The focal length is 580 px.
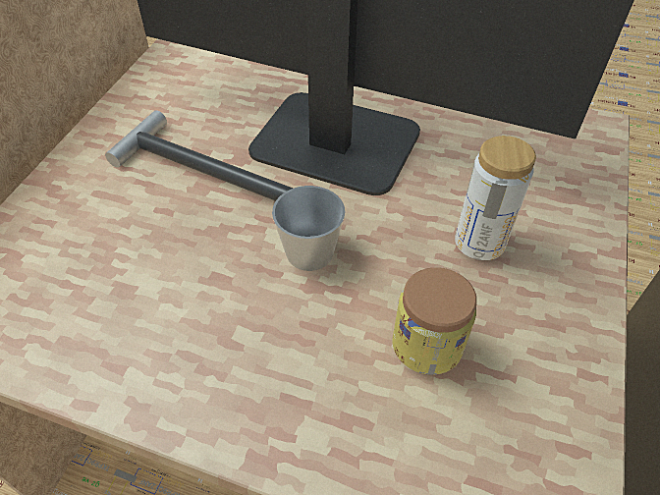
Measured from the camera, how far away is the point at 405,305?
0.576 metres

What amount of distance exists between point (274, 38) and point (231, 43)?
0.073m

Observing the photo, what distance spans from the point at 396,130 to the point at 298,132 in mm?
146

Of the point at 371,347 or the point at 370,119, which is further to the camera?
the point at 370,119

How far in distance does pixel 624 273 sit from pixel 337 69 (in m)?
0.426

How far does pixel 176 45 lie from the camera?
3.423 feet

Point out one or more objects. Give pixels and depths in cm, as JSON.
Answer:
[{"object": "cup", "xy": [308, 220], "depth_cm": 73.4}, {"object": "hammer", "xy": [189, 158], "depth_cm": 81.4}, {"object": "jar", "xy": [434, 320], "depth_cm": 55.7}]

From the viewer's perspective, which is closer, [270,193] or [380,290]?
[380,290]

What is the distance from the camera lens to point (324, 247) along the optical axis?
676 mm

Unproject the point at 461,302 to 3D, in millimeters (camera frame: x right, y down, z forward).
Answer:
(125, 53, 570)

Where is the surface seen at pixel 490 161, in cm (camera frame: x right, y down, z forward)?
(16.7, -9.0, 62.0)

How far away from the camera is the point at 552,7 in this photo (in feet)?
2.011

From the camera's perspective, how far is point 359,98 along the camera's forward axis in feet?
3.086

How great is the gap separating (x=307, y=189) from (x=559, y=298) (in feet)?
1.046

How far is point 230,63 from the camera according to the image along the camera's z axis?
1006 millimetres

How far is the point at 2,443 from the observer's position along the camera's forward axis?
978mm

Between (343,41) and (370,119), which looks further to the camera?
(370,119)

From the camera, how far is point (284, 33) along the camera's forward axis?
763 mm
